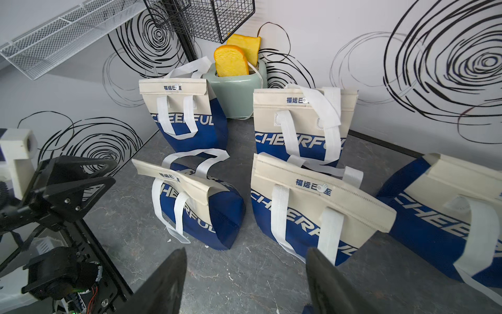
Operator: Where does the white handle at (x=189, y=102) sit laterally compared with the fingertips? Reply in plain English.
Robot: The arm's lateral step to align the jaws with the white handle at (x=189, y=102) is 14 cm left.
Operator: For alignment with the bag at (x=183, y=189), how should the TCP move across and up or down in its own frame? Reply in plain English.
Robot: The sideways and vertical offset from the gripper's axis to the bag at (x=183, y=189) is 11 cm left and 10 cm down.
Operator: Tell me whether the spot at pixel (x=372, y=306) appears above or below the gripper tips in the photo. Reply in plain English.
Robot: The spot at pixel (x=372, y=306) appears below the gripper tips in the photo.
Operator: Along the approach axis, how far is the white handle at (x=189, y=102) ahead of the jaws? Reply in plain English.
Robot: Counting only the direction the gripper points, the white handle at (x=189, y=102) is ahead of the jaw tips by 38 cm.
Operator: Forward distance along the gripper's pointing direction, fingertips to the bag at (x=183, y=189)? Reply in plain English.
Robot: The remaining forward travel before the fingers are even with the bag at (x=183, y=189) is 20 cm.
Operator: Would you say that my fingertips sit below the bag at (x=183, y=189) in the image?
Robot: Yes.
